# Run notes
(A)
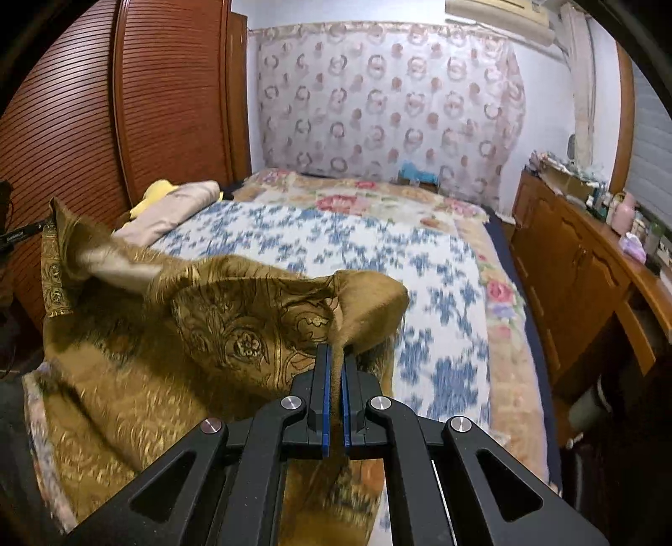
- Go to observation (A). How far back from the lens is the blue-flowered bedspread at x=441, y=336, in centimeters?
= 24.1
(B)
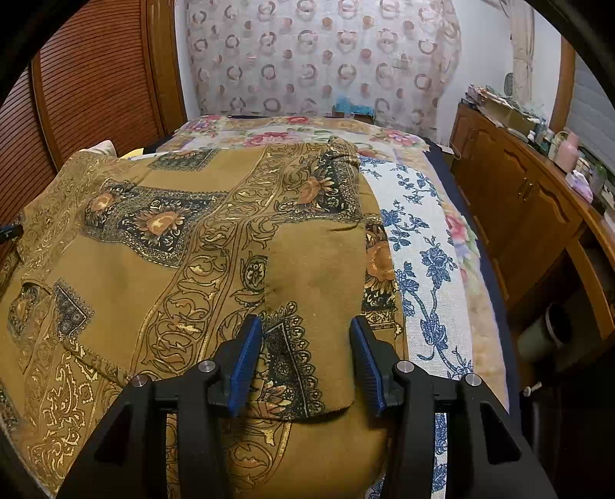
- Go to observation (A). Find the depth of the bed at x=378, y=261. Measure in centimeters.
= 34.9
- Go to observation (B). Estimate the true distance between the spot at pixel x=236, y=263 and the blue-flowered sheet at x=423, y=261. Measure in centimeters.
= 13.1
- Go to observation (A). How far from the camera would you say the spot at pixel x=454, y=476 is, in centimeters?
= 5.1
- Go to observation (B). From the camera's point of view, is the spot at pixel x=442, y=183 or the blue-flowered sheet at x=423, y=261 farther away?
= spot at pixel x=442, y=183
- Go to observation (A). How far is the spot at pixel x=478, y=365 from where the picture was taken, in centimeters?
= 21.1
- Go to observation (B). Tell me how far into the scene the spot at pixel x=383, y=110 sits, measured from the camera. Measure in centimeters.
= 153.7
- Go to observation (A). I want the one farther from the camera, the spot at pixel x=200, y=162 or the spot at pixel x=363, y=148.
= spot at pixel x=363, y=148
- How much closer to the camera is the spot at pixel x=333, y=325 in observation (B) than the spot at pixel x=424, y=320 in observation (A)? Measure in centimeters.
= 14.4
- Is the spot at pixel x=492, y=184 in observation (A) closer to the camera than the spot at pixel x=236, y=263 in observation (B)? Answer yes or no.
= No
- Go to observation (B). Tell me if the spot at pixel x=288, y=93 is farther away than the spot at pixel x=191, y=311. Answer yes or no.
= Yes
